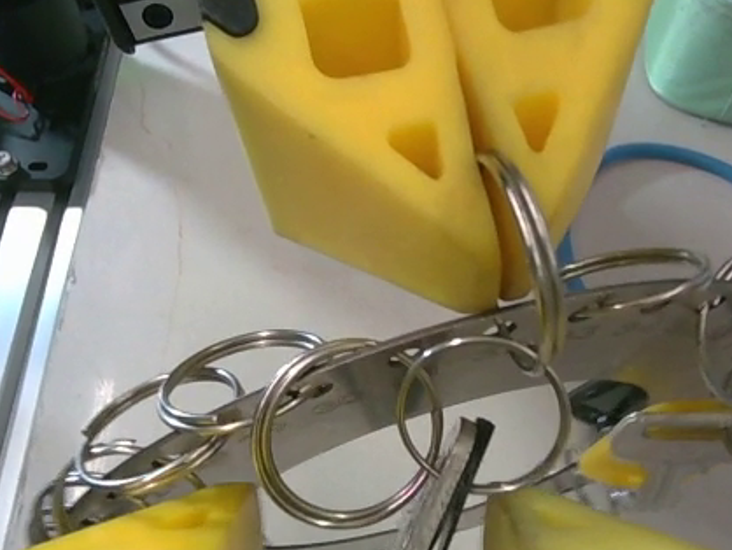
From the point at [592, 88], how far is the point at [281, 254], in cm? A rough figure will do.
approx 30 cm
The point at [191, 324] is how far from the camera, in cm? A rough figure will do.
About 34 cm.
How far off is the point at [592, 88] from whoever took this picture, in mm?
The depth is 71 mm.
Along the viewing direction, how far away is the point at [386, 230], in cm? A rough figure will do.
Approximately 7 cm.
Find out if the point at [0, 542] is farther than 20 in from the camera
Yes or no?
no
